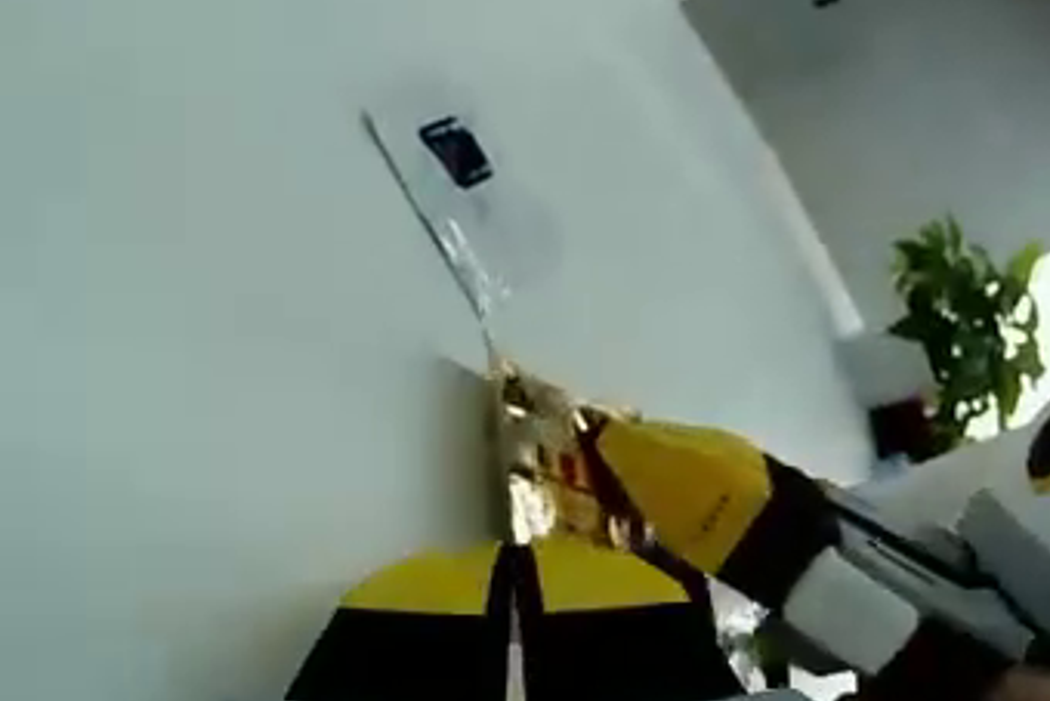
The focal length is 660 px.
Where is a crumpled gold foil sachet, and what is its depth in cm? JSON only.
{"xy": [532, 436], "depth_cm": 15.2}
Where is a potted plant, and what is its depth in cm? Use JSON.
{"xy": [965, 313], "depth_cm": 79.6}
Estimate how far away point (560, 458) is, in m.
0.155
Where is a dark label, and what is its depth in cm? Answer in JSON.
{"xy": [461, 177], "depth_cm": 18.8}
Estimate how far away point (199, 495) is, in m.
0.087
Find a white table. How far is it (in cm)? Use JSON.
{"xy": [1, 183], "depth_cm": 7.8}
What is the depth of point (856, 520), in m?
0.163
